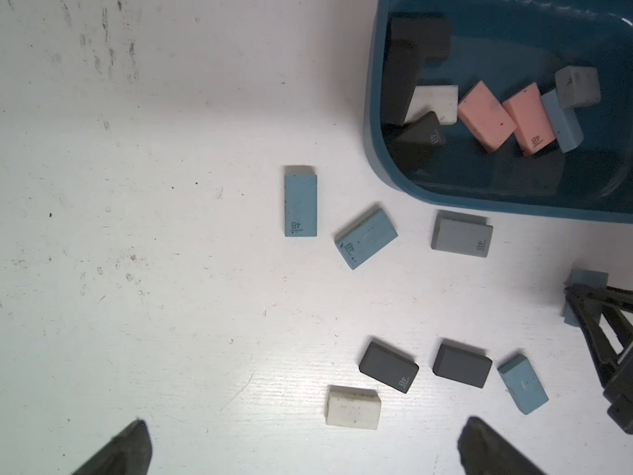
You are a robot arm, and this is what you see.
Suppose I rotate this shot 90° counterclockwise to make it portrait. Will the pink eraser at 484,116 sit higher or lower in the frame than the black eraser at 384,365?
Higher
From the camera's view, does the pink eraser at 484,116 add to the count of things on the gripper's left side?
No
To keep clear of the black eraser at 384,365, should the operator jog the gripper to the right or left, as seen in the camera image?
Left
